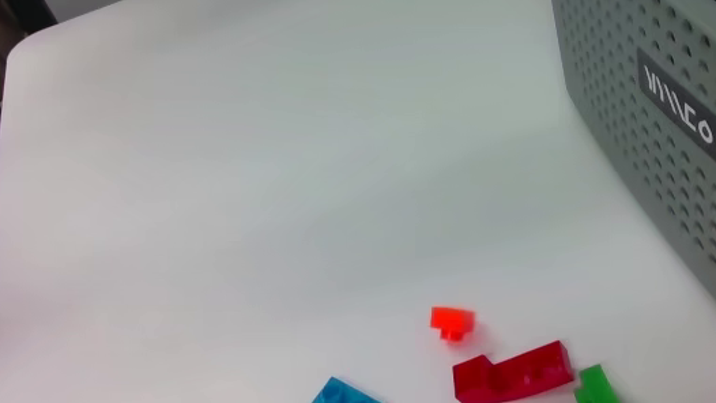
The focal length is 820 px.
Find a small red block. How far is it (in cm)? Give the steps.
Location: (452, 321)
Edges: (430, 325), (475, 325)
Size in the image = 475 - 430 = 45 px
Physical size ≈ 2.1 cm
Distance from the camera = focal length * physical size / size in the image = 820 * 2.1 / 45 = 38.3 cm
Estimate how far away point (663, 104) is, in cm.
32.2
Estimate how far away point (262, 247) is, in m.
0.448
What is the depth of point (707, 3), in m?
0.262
